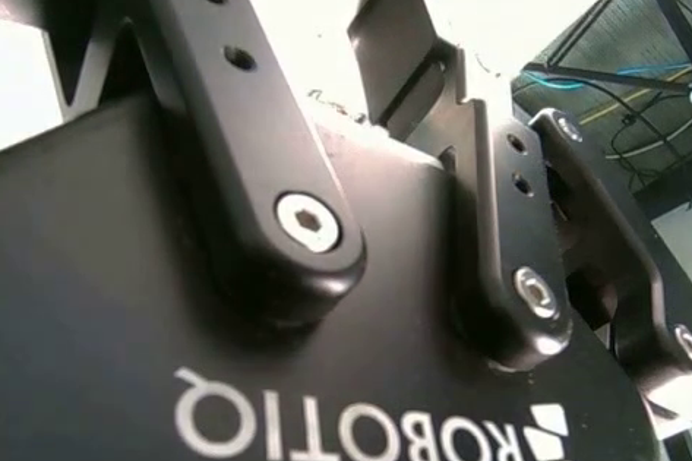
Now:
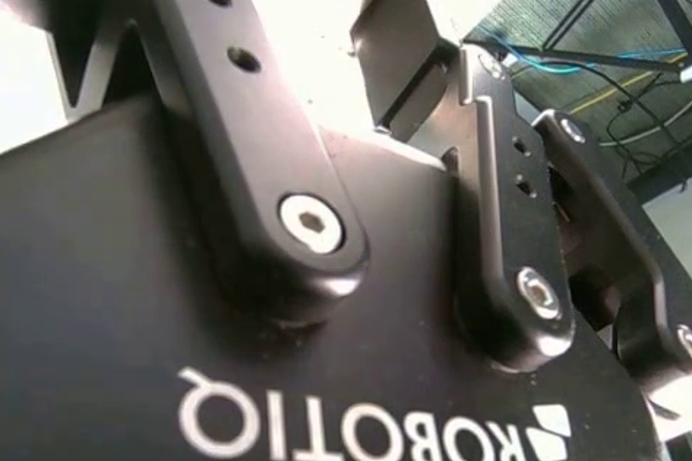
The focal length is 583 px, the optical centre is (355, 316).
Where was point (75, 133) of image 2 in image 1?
on the gripper
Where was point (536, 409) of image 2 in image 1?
moved
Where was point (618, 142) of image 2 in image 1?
[621, 155]
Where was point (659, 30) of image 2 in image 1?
[664, 43]
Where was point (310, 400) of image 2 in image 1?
moved
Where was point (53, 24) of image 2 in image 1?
on the gripper
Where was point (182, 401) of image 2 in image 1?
moved
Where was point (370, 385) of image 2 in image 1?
moved
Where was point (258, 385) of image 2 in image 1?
moved
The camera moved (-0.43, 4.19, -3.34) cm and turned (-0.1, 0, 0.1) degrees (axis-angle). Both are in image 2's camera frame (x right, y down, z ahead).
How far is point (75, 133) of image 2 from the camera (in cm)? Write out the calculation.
In image 1: it moves with the camera, so can't triangulate
Depth ≈ 7.5 cm
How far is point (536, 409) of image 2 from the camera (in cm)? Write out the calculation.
In image 1: it moved, so can't triangulate
Depth ≈ 9.0 cm
